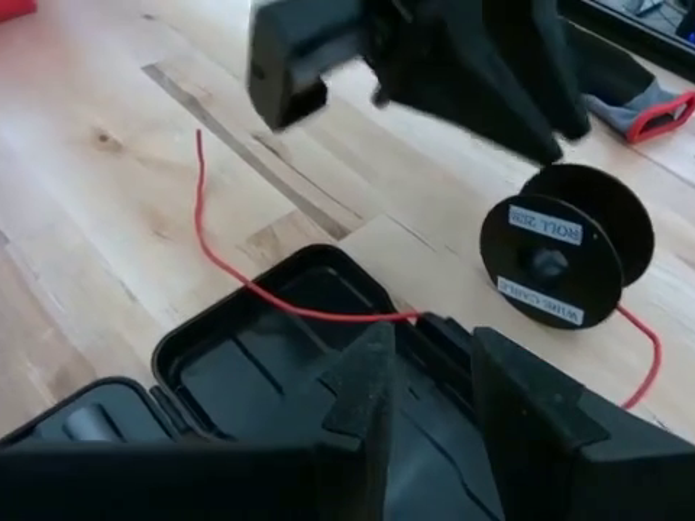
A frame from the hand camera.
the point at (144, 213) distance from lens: 24.7 centimeters
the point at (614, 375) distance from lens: 20.4 centimeters
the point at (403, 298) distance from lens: 22.4 centimeters
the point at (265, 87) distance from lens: 16.3 centimeters
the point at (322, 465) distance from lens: 3.5 centimeters
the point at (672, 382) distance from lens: 20.2 centimeters
